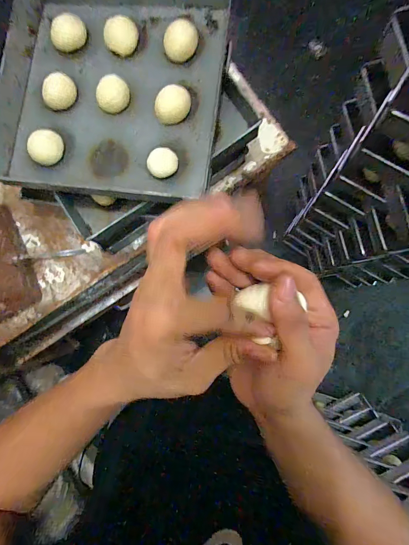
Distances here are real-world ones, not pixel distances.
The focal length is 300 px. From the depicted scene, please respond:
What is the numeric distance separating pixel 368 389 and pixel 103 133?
139.5cm

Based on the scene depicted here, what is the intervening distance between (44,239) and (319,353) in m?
0.75

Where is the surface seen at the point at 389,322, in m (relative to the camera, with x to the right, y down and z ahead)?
(0.740, 0.202, 1.219)

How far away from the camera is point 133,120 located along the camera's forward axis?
0.58 metres

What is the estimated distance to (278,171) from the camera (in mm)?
1260

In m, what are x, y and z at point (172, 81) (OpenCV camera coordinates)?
(-0.064, -0.374, 0.587)

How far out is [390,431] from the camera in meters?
1.02

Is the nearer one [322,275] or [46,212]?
[46,212]

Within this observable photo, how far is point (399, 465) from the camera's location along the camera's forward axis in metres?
0.84

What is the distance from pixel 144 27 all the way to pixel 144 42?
35 millimetres

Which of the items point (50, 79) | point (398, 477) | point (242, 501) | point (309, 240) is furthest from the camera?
point (309, 240)

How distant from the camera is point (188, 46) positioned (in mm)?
573

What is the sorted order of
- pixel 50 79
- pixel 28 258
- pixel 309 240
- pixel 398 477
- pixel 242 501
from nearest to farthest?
pixel 242 501 < pixel 50 79 < pixel 28 258 < pixel 398 477 < pixel 309 240

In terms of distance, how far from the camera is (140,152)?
0.58m

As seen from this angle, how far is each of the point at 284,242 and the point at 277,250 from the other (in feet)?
0.17

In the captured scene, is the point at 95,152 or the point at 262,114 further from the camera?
the point at 262,114

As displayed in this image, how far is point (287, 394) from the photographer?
21.5 centimetres

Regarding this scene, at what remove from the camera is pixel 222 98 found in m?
0.60

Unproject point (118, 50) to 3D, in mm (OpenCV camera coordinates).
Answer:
(-168, -431, 579)

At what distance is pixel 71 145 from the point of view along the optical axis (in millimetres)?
591

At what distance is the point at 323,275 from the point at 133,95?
99.9 cm

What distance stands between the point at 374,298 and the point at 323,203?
518mm
